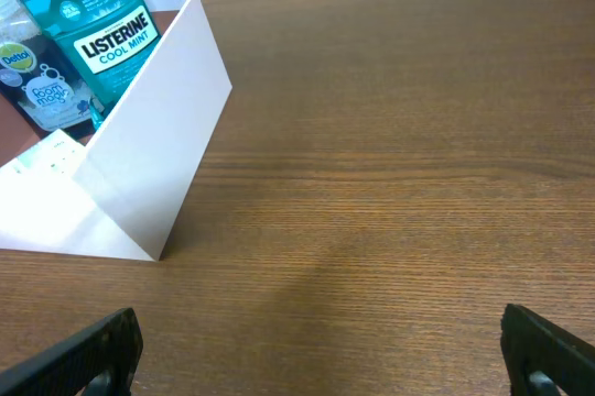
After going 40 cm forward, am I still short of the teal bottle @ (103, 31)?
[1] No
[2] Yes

1

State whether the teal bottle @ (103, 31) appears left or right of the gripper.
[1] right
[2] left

2

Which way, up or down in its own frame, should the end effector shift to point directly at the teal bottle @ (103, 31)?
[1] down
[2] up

2

